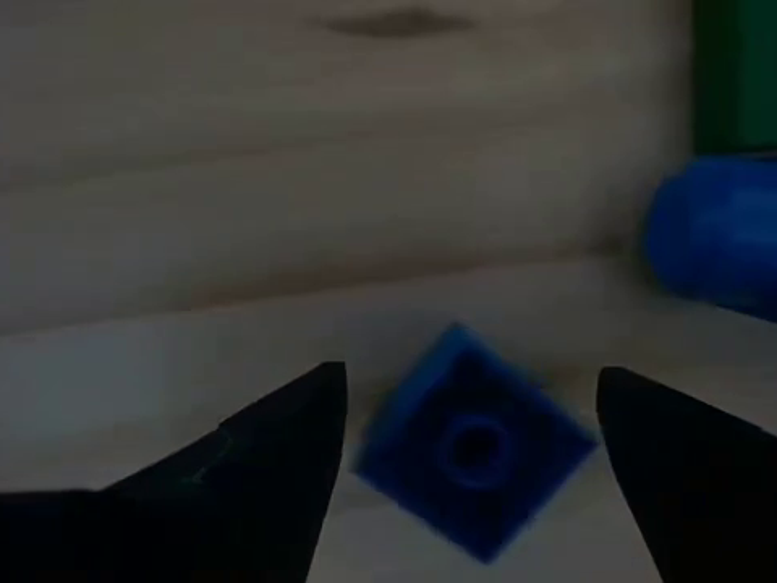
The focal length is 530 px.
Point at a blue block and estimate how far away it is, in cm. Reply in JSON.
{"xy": [476, 446], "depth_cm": 9.6}
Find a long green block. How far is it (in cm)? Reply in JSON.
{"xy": [774, 46], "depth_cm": 9.5}
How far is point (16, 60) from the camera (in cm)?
10.4
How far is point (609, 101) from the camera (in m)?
0.110
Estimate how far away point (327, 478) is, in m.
0.093
